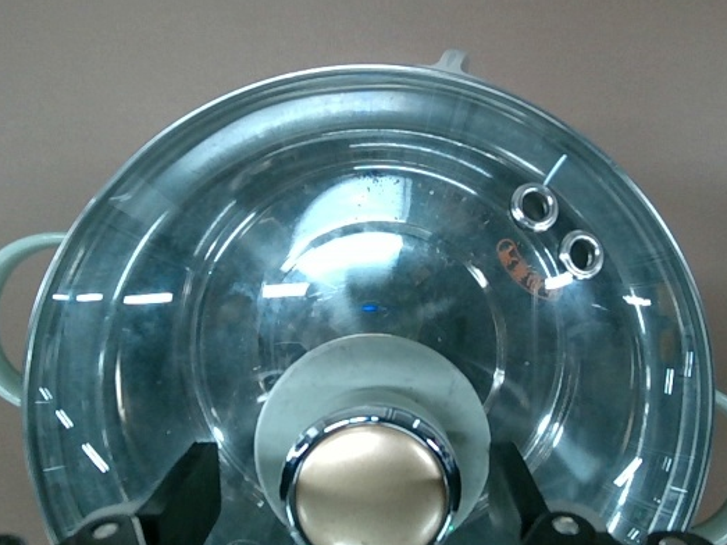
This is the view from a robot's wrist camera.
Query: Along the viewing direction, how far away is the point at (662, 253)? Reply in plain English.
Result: Close to 0.182 metres.
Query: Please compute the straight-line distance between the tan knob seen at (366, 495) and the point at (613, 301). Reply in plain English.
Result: Roughly 0.119 metres.
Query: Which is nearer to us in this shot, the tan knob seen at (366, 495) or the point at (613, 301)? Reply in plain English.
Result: The tan knob seen at (366, 495) is closer.
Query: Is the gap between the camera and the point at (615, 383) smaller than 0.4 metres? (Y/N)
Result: Y
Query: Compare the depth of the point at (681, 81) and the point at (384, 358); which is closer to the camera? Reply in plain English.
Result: That's the point at (384, 358).
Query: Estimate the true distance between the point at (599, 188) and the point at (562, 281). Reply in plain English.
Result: Close to 0.038 metres.
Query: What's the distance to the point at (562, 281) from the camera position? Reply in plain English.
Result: It's roughly 0.201 metres from the lens.
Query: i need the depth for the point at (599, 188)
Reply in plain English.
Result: Estimated at 0.183 metres.
